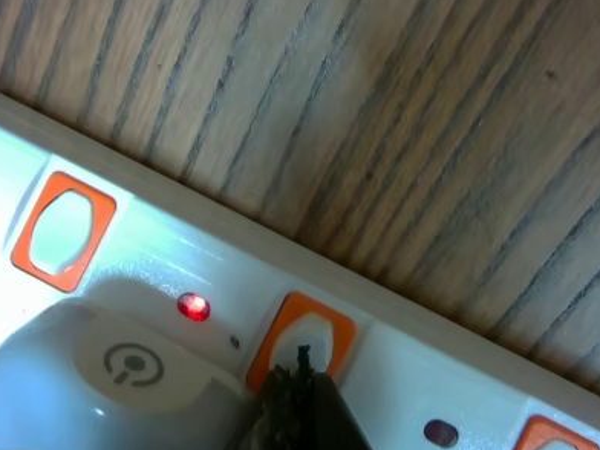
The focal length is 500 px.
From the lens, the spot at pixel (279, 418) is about 7 cm away.
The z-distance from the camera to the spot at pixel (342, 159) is 11 cm.
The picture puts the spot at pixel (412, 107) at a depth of 10 cm.
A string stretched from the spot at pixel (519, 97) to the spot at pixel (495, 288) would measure 4 cm.
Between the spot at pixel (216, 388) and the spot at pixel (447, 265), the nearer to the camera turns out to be the spot at pixel (216, 388).
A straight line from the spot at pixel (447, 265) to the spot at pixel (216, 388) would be 6 cm long.
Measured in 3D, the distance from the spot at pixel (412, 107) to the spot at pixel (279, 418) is 7 cm.
